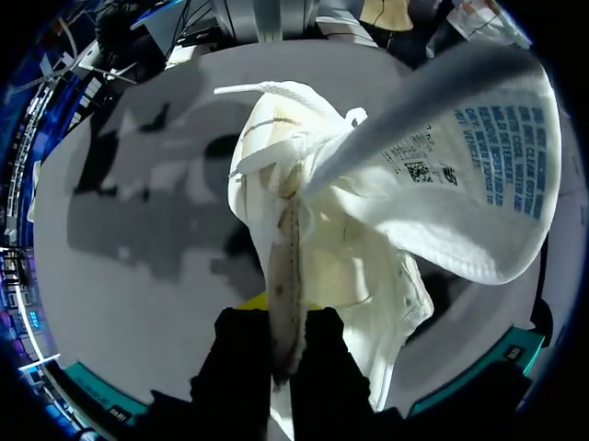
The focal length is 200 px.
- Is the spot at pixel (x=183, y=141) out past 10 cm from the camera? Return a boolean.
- true
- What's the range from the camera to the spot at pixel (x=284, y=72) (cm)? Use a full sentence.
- From the lens, the spot at pixel (x=284, y=72) is about 20.0 cm away.
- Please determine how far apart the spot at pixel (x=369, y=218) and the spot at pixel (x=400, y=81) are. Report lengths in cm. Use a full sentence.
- Measured point to point, the spot at pixel (x=369, y=218) and the spot at pixel (x=400, y=81) are 22.9 cm apart.
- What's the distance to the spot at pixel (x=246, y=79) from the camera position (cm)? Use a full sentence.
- The spot at pixel (x=246, y=79) sits 19.9 cm from the camera.
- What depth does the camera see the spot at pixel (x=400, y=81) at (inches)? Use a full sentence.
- The distance from the camera to the spot at pixel (x=400, y=81) is 7.9 in.
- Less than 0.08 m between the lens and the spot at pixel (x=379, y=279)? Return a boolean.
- false
